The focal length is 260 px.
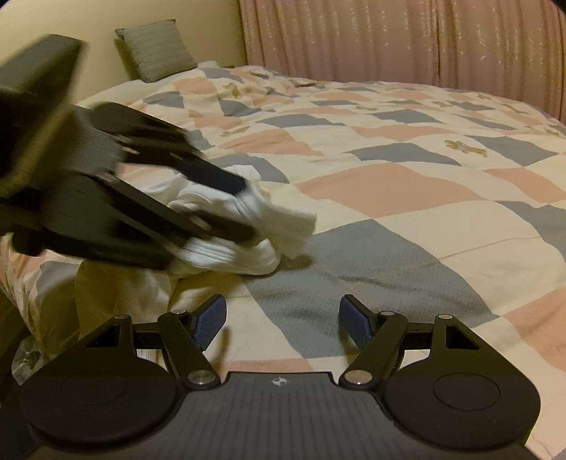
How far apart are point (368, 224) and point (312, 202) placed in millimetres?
70

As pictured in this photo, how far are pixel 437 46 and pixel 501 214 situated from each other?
1.735 m

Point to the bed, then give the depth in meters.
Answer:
[407, 198], 0.234 meters

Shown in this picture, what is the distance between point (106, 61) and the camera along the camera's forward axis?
0.863 meters

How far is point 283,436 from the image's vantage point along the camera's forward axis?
0.129 feet

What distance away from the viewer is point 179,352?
66 millimetres

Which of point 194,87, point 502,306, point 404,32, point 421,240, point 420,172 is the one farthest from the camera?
point 404,32

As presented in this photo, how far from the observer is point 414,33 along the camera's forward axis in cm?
116.1

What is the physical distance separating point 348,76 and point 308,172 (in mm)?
1714

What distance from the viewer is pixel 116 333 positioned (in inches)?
2.96

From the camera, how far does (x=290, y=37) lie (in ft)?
5.068

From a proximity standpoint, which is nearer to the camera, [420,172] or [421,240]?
[421,240]

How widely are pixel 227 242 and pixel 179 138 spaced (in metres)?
0.094

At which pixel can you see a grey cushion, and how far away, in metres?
[157,48], 0.985 metres

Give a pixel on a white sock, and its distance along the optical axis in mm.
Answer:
[286,228], 183 mm

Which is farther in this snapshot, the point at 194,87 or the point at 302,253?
the point at 194,87

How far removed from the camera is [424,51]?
47.43 inches

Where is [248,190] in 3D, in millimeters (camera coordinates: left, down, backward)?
(23, -34, -178)

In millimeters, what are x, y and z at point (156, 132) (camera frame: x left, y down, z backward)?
(94, -81, -170)

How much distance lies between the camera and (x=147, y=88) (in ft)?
3.183
